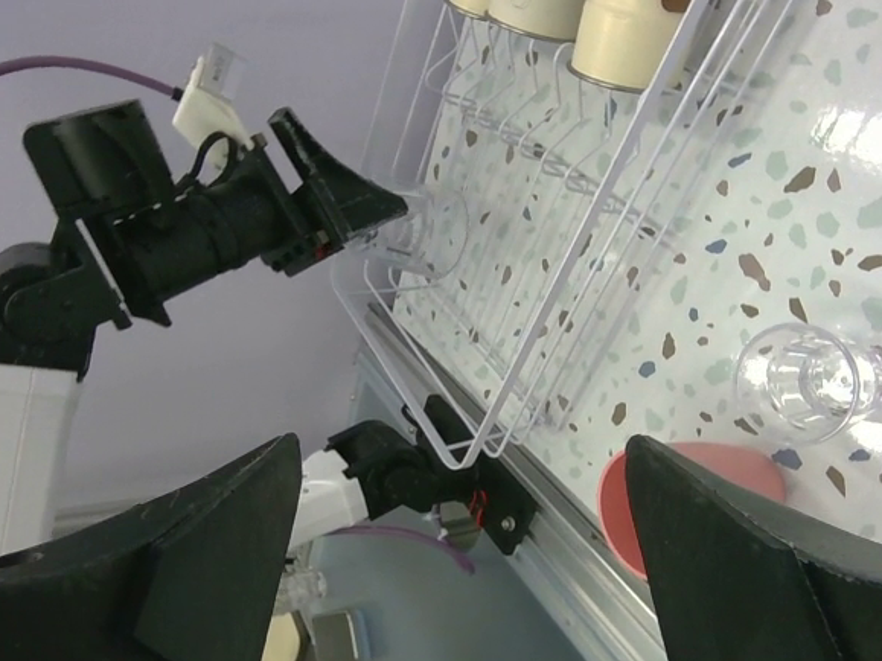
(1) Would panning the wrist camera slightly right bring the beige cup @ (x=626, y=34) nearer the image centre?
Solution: Yes.
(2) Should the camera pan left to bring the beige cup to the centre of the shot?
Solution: No.
